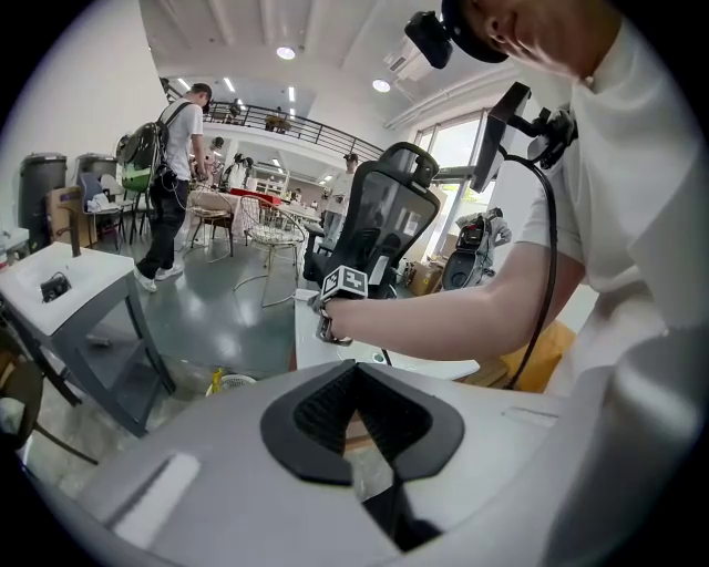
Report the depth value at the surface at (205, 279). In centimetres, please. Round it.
Looks like 116 centimetres.
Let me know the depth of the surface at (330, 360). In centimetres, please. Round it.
Close to 36 centimetres.
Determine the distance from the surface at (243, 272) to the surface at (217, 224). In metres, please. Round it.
It's about 0.74 metres.
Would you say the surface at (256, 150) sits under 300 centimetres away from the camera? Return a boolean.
false
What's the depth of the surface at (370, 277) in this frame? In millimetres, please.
Approximately 820 millimetres.
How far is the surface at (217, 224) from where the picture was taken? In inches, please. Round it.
That's 61 inches.
